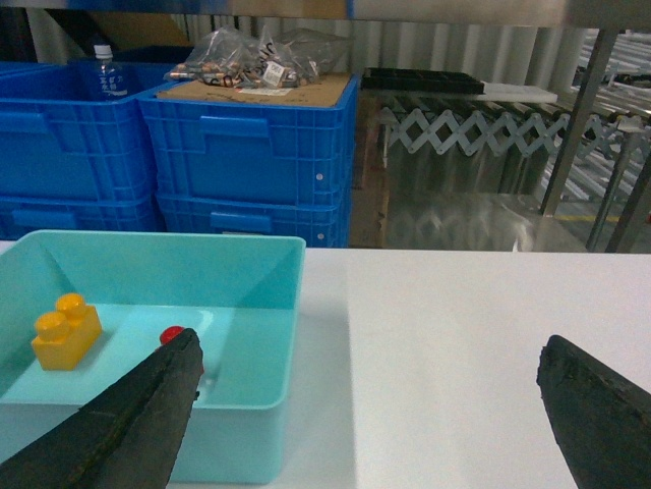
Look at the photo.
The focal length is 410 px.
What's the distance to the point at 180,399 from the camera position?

3in

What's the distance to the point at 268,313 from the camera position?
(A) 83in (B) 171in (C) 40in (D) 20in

D

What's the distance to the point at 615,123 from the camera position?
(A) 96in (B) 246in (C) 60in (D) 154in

C

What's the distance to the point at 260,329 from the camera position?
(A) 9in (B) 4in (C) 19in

C

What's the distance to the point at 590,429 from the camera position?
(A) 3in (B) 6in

A

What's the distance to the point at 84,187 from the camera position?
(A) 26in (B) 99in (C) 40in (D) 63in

A

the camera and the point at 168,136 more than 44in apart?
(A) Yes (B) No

B

